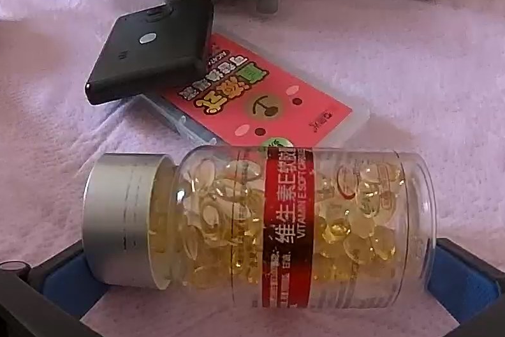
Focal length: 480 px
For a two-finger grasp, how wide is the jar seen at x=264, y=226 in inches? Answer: 1.6
